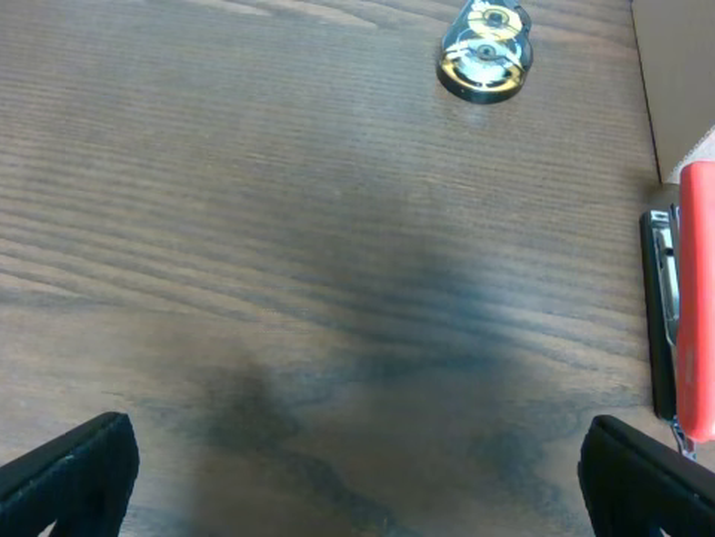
The red stapler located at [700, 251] lies roughly 0.14 meters from the fingertips.
